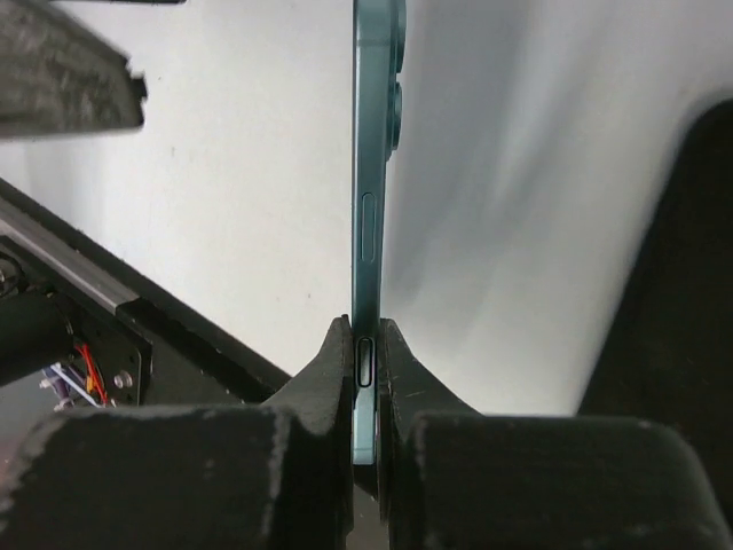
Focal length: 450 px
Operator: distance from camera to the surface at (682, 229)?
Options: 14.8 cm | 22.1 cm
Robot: 14.8 cm
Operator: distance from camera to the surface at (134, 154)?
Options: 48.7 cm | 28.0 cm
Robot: 28.0 cm
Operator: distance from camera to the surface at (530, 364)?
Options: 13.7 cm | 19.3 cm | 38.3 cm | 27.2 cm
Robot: 19.3 cm
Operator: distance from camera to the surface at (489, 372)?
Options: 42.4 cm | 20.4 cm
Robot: 20.4 cm
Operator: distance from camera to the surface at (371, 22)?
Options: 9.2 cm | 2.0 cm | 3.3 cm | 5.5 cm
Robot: 9.2 cm
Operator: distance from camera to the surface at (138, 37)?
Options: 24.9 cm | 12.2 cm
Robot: 24.9 cm
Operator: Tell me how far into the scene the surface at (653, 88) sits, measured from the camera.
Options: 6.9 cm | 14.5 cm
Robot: 14.5 cm
